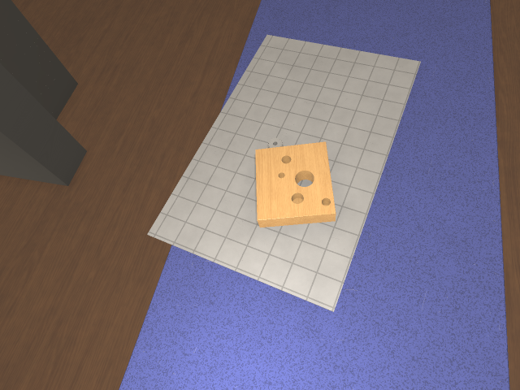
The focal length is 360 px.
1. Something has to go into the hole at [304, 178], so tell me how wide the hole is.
42 millimeters
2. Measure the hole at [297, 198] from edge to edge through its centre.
26 millimeters
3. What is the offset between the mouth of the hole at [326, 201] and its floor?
31 millimeters
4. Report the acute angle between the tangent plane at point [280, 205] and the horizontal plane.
0 degrees
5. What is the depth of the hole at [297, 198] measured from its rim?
24 millimeters
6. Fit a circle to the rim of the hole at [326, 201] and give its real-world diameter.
19 millimeters
